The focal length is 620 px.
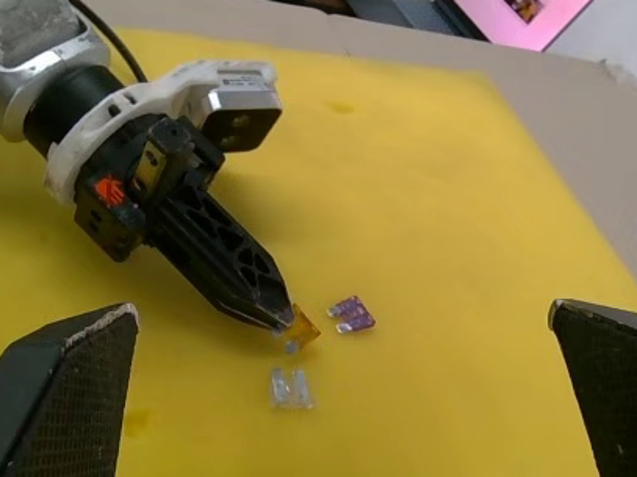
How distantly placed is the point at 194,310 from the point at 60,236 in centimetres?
7.2

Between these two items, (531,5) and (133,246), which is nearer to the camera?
(133,246)

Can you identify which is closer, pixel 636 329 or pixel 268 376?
pixel 636 329

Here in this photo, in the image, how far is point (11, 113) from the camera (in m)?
0.249

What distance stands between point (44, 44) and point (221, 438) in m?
0.178

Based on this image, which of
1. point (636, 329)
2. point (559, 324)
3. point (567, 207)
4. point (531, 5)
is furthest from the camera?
point (531, 5)

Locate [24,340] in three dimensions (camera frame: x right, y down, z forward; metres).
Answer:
(-0.037, 0.013, 0.076)

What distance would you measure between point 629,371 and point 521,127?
0.474m

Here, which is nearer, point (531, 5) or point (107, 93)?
point (107, 93)

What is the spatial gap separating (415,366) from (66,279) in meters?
0.165

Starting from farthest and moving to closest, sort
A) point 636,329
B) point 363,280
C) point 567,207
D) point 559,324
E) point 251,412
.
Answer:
point 567,207, point 363,280, point 251,412, point 559,324, point 636,329

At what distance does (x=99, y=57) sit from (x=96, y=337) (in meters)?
0.222

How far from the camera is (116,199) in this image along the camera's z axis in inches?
9.46

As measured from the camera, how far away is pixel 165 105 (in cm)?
26.3

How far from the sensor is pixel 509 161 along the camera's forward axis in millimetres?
474

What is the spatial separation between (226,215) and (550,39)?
1.075 metres

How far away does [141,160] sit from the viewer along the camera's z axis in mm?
230

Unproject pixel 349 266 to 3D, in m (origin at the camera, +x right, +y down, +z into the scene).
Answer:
(0.016, 0.016, 0.329)

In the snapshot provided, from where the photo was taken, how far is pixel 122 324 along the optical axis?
93mm

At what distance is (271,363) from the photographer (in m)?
0.268

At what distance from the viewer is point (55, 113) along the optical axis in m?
0.252

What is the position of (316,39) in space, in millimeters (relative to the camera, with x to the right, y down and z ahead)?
(-2, -169, 536)

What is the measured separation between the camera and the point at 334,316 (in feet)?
0.983
